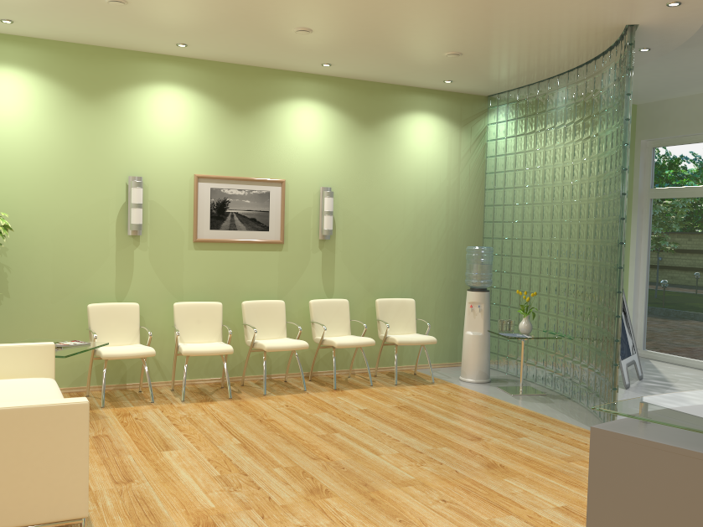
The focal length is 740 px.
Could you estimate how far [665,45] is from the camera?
21.6 ft

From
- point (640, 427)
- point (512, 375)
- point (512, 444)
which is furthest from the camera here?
point (512, 375)

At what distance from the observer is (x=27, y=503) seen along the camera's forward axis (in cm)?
365

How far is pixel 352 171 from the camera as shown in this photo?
8.44m

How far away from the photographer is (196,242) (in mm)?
7676

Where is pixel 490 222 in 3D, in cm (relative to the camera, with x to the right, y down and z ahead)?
(171, -50, 913)

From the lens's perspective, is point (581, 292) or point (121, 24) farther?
point (581, 292)

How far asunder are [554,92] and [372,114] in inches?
79.0

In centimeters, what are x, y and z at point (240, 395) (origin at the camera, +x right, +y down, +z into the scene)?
(-109, 129, 729)

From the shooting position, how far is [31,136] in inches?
273

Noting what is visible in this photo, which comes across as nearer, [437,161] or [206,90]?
[206,90]

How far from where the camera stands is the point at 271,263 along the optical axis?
8055 mm

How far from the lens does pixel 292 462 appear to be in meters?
5.21

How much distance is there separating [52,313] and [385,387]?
11.2 feet

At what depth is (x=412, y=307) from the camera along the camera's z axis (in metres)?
8.58

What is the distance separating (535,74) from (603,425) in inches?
248

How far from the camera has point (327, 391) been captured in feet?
24.8

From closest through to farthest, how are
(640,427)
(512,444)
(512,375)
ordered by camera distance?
(640,427)
(512,444)
(512,375)

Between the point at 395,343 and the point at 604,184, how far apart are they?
9.41 ft

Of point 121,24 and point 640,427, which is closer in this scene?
point 640,427

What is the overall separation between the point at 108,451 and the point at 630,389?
5538 mm

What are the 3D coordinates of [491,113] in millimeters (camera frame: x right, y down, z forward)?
(1717, -1840, 9144)

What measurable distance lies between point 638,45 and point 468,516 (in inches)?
178
